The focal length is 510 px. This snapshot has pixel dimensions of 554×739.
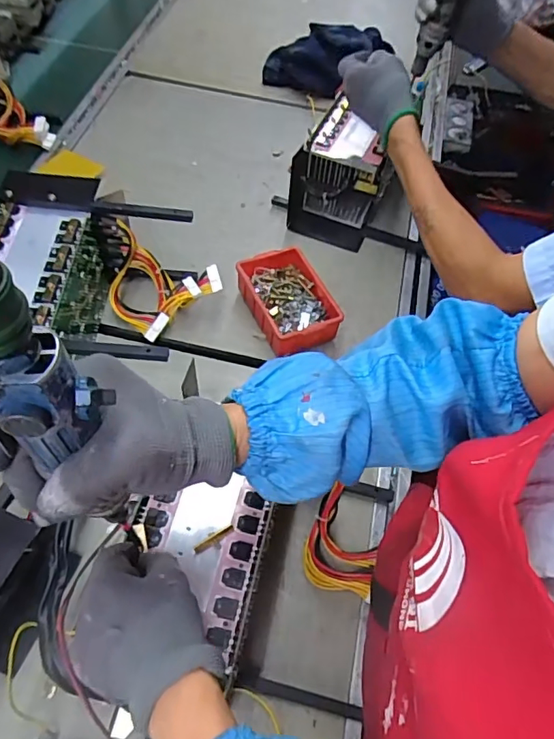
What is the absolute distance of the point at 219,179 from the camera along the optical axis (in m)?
0.887

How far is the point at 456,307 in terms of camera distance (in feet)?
1.089

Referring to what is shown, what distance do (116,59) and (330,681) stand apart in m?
1.217

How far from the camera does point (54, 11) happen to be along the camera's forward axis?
1.275 meters

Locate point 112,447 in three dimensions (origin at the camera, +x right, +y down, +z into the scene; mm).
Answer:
(-78, 37, 236)

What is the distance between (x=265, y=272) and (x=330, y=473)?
1.534 feet

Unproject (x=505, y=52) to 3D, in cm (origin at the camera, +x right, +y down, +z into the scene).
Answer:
(31.6, -43.7, 71.9)

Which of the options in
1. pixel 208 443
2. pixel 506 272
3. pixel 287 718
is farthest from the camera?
pixel 506 272

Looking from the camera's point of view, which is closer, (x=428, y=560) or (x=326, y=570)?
(x=428, y=560)

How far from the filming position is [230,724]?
0.289m

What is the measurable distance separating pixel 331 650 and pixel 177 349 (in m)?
0.407

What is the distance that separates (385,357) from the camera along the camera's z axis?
32.0cm

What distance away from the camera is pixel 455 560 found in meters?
0.228

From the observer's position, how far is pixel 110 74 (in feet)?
3.555

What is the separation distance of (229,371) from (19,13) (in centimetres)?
101.6

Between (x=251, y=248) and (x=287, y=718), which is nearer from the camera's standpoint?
(x=287, y=718)

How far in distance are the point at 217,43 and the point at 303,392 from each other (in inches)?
44.07

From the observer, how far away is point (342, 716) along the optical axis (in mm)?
464

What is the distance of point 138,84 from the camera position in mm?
1057

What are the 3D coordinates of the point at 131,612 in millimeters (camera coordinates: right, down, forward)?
(-94, 158, 323)

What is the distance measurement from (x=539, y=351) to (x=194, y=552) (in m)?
0.308

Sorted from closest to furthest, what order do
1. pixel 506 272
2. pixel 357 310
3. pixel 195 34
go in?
1. pixel 506 272
2. pixel 357 310
3. pixel 195 34

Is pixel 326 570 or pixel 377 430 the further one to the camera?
pixel 326 570
